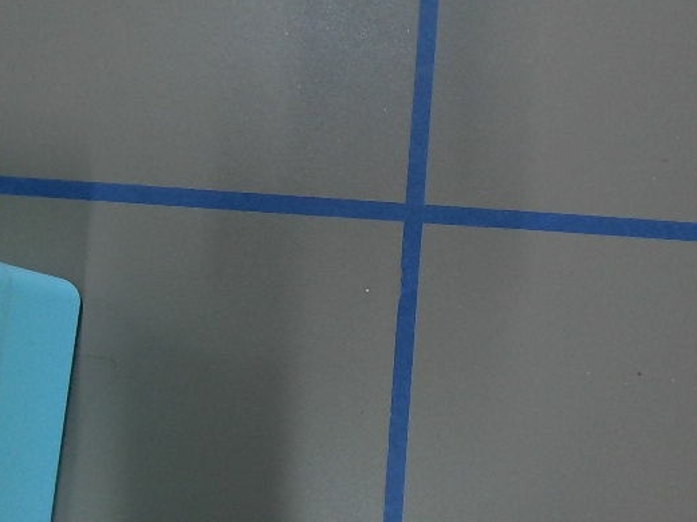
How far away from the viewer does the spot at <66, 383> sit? Estimated at 322 mm.
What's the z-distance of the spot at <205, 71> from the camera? Estimated at 342 mm.
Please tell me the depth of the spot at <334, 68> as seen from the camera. Estimated at 344 mm.
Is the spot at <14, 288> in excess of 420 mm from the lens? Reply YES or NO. NO
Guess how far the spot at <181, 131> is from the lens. It's roughly 340 mm from the lens.
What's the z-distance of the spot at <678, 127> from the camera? Close to 346 mm.
